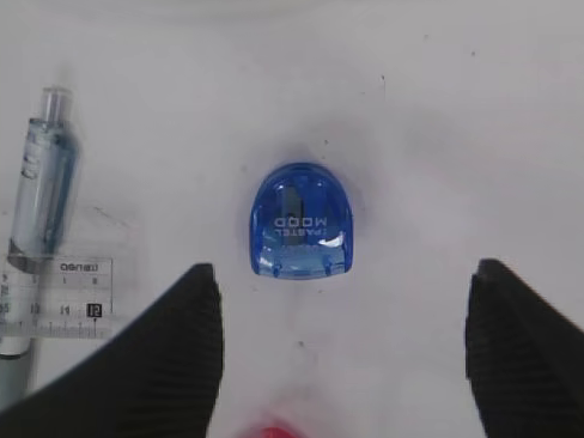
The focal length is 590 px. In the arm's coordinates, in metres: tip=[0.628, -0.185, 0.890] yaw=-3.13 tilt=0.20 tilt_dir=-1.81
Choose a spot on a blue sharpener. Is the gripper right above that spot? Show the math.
Blue sharpener: pixel (303, 223)
Where the gripper would land: (325, 170)
Gap right in the picture ≈ -0.008 m
Gap up in the picture ≈ -0.016 m
Picture right, in the arm's axes = (cos(yaw), sin(yaw)) = (cos(-3.13), sin(-3.13)) = (-1.000, -0.012)
Picture up, in the arm's axes = (-sin(yaw), cos(yaw)) = (0.012, -1.000)
Move = gap right * picture right + gap up * picture up = -0.008 * (-1.000, -0.012) + (-0.016) * (0.012, -1.000) = (0.008, 0.016) m
Goal = tip + move = (0.628, -0.185) + (0.008, 0.016) = (0.636, -0.169) m
Length of the move = sqrt(0.008^2 + 0.016^2) = 0.018 m
Lined up (within 0.02 m)? 0.018 < 0.02, so yes
